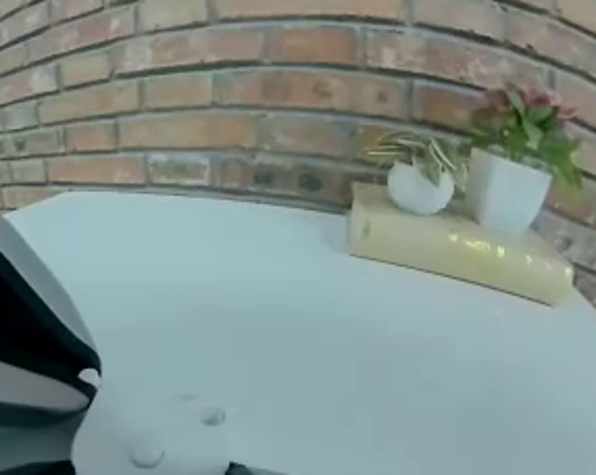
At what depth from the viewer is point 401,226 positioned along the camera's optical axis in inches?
12.19

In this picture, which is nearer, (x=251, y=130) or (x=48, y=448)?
(x=48, y=448)

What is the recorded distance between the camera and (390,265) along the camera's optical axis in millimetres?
314

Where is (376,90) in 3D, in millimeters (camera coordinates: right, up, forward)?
(103, 180, 416)

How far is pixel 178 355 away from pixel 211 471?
8.7 centimetres

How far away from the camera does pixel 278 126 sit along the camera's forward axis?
441 millimetres

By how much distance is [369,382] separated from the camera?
0.549 ft

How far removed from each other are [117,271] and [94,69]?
0.401 meters

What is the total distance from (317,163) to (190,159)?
0.182 metres

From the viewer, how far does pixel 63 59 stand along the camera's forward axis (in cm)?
42.6

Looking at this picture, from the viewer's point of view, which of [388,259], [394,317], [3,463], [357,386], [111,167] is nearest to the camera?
[3,463]

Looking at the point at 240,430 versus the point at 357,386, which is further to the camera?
the point at 357,386

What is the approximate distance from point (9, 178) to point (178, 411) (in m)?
0.729

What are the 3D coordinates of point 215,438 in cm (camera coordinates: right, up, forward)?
(-2.3, -6.6, 9.0)

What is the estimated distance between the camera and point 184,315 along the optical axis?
193mm

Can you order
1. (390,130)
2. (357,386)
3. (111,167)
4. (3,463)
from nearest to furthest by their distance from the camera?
(3,463) → (357,386) → (390,130) → (111,167)

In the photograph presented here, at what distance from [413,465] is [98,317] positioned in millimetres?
197

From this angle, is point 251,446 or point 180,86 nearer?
point 251,446

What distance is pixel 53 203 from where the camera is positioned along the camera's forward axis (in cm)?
41.6

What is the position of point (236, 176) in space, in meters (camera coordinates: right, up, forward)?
(-0.084, 0.090, 0.466)

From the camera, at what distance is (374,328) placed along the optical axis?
21.6 cm

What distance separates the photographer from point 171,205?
16.91 inches

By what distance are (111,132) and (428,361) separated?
20.64 inches
